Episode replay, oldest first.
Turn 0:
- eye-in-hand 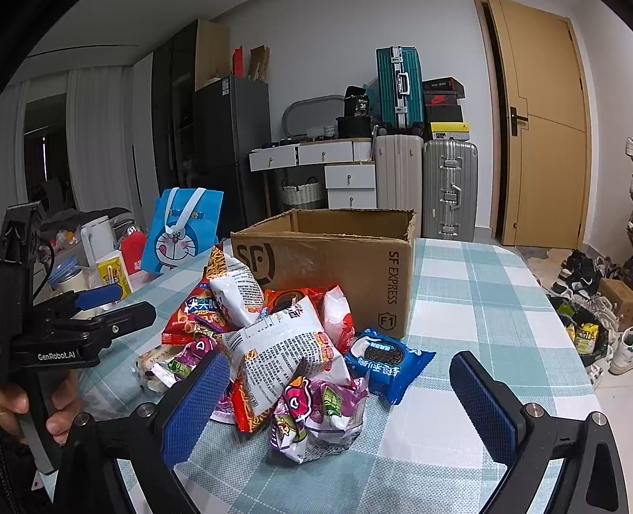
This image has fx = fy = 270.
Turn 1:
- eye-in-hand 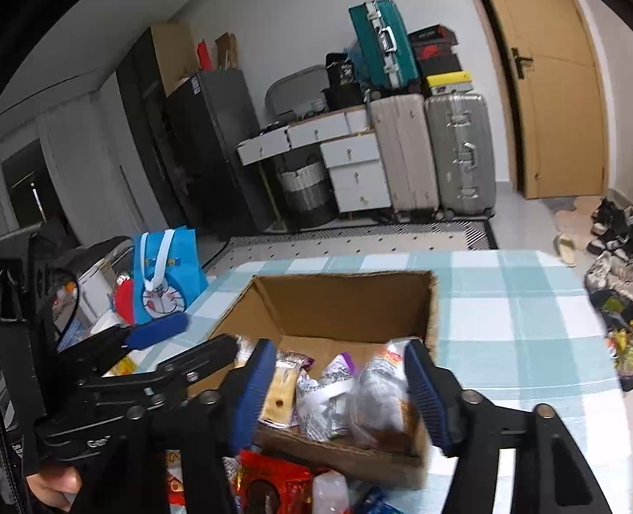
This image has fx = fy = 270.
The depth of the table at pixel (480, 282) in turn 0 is 33.5 centimeters.
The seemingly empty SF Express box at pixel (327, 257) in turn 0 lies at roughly 24.2 centimeters from the camera.
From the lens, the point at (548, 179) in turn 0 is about 155.3 centimeters away.
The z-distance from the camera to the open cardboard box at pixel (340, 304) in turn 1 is 27.8 centimeters.
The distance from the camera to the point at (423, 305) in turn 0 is 29.9 centimeters.
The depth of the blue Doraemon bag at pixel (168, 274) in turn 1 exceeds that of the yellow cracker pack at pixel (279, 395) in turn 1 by 35.5 centimeters.
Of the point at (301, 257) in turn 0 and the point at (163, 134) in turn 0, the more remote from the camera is the point at (163, 134) in turn 0.
